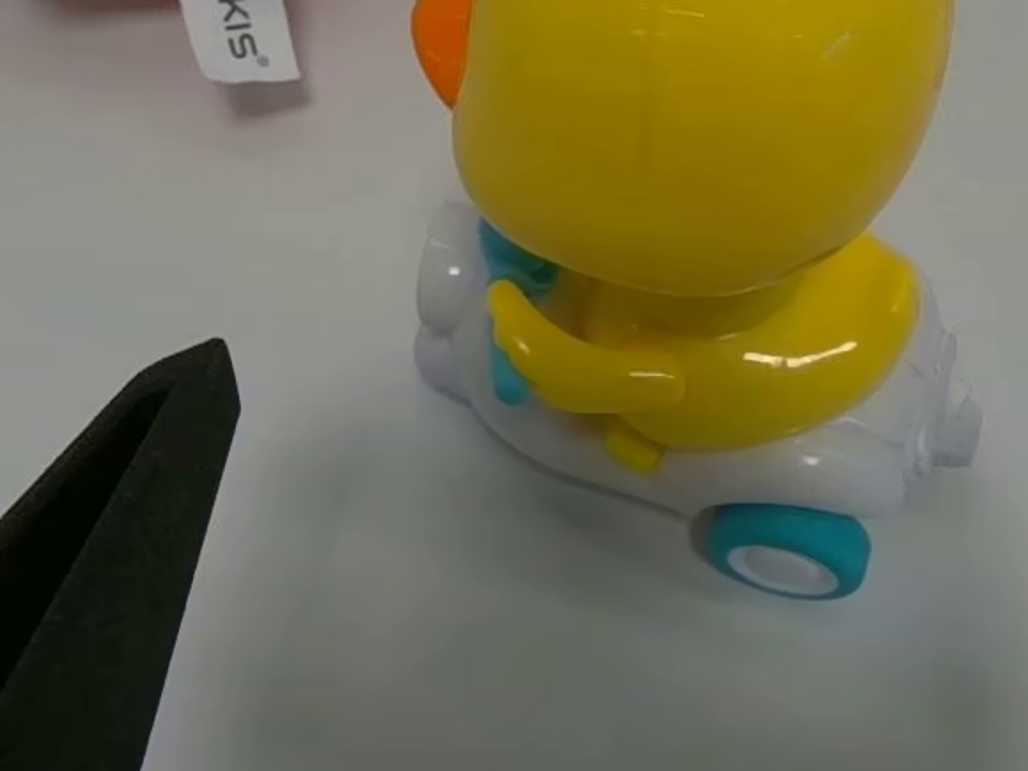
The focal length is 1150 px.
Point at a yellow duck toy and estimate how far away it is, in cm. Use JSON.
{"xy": [683, 39], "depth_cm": 10.5}
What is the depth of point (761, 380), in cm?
15.6
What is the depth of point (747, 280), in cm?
12.5
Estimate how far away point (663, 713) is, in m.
0.18
